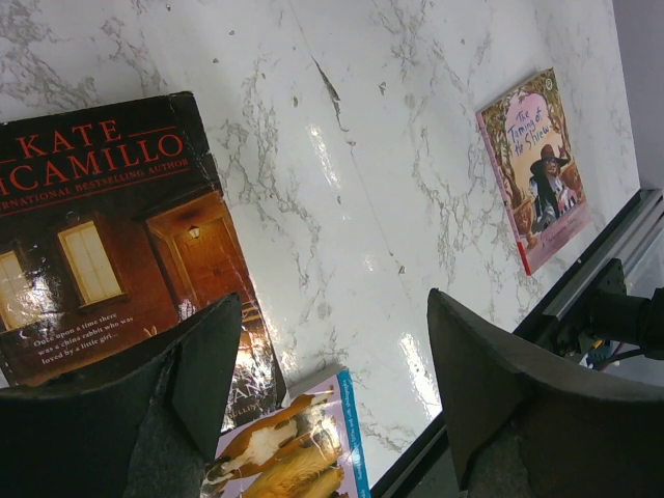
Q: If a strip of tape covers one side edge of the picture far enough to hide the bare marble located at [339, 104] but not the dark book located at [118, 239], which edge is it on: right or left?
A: right
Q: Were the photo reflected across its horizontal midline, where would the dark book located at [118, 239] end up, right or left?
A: left
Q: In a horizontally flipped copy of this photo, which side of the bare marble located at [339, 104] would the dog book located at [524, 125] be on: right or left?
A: left
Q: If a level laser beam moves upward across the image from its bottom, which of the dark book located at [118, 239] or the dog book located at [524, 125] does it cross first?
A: the dark book
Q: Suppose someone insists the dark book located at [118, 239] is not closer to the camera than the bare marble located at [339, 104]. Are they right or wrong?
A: wrong
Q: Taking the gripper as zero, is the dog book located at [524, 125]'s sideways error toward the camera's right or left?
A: right
